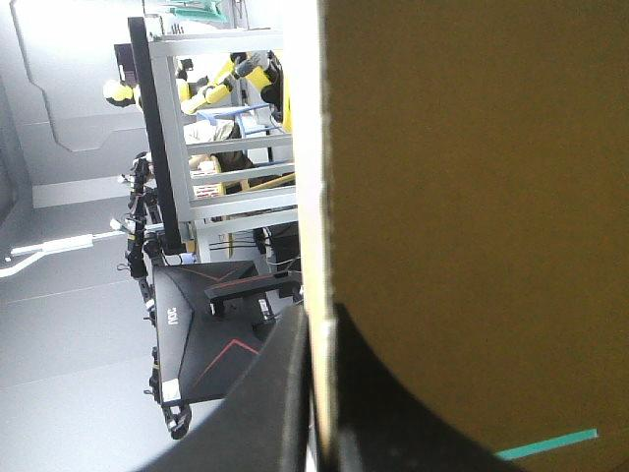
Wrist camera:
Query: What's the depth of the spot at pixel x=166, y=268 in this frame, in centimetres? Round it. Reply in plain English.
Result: From the viewpoint of this photo, the spot at pixel x=166, y=268 is 180 centimetres away.
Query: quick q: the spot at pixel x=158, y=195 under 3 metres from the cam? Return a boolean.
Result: true
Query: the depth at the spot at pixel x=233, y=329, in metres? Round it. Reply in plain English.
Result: The spot at pixel x=233, y=329 has a depth from the camera of 1.52 metres.
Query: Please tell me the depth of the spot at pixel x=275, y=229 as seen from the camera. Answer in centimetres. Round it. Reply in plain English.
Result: Along the camera's viewing axis, the spot at pixel x=275, y=229 is 230 centimetres out.
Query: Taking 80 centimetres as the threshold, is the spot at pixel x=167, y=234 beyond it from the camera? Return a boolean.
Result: true
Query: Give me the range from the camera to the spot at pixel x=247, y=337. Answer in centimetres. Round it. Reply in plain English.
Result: The spot at pixel x=247, y=337 appears at a camera distance of 149 centimetres.
